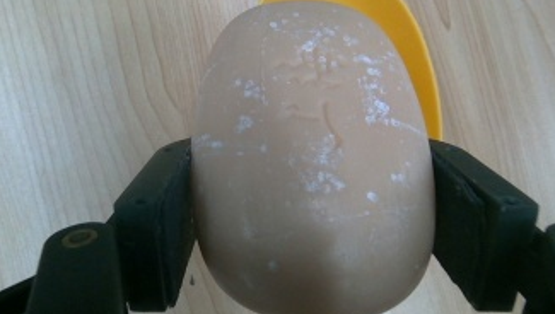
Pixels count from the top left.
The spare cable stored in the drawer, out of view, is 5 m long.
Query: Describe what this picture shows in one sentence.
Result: A smooth, rounded tan object with whitish flecks and faint marks on its surface is held between two black gripper fingers above a light wood-grain surface, with part of something yellow behind it.
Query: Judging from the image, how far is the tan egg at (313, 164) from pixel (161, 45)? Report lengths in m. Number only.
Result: 0.149
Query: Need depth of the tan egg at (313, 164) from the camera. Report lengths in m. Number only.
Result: 0.071
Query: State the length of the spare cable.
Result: 5 m
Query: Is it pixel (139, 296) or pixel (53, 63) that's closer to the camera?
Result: pixel (139, 296)
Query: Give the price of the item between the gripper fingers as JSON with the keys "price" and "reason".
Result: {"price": null, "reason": "The photo doesn't show what the item cost."}
